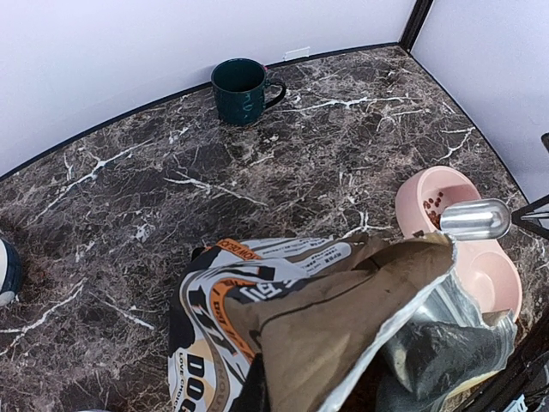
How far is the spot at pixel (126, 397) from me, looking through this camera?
63 millimeters from the camera.
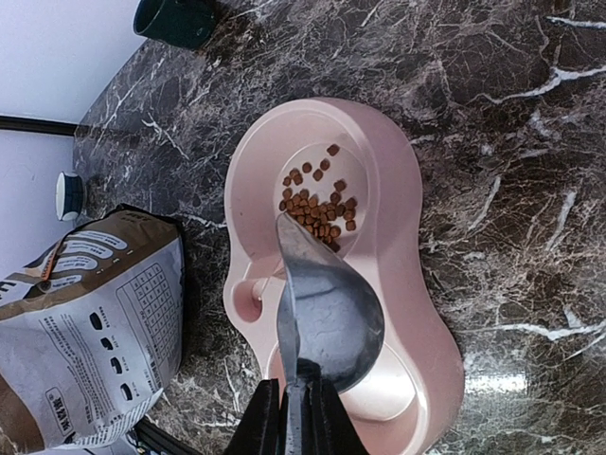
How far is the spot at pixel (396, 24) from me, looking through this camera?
221 millimeters from the camera.
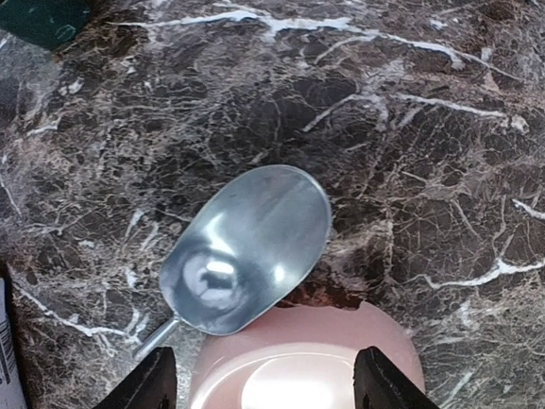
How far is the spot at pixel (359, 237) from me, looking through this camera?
197 millimeters from the camera.
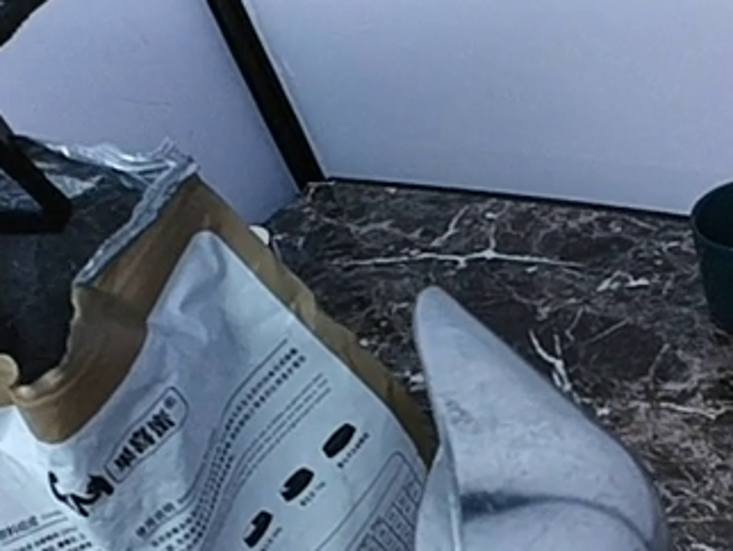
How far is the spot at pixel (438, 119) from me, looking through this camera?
844 millimeters from the camera.
